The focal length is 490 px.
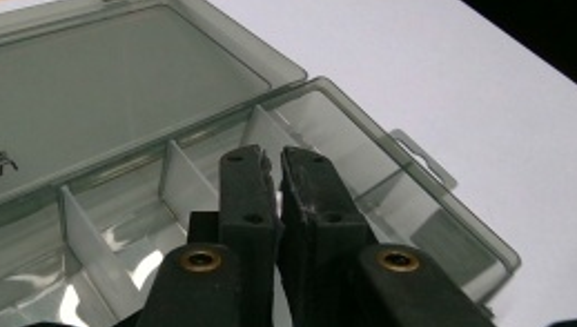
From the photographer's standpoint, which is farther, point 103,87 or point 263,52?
point 263,52

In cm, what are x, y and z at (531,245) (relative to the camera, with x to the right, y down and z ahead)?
(13.8, 4.8, 28.9)

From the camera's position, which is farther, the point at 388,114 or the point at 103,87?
the point at 388,114

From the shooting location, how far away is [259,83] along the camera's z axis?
27.7cm

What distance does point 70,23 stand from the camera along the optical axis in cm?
27.7

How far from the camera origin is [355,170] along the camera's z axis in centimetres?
25.7

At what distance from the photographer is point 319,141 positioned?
0.269 meters

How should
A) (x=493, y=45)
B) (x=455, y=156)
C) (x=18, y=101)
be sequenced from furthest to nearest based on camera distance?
(x=493, y=45), (x=455, y=156), (x=18, y=101)

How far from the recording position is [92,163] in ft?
0.597

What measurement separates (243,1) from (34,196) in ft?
0.775

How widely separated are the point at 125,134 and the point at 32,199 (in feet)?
0.244

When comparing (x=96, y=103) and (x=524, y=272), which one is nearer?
(x=96, y=103)

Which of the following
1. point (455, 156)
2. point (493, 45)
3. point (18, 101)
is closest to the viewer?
point (18, 101)

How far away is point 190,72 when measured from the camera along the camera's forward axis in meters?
0.278

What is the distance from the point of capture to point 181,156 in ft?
0.643

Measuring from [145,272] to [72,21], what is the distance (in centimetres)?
16.7

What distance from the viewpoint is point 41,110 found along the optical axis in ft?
0.753

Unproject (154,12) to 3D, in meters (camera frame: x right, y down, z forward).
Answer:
(-0.085, -0.096, 0.304)

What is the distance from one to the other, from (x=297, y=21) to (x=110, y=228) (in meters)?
0.219

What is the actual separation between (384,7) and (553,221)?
8.28 inches

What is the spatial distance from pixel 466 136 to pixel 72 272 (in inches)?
10.27

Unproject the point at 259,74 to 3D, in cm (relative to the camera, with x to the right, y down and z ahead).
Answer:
(-1.7, -5.0, 27.8)

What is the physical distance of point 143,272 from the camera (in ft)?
0.654
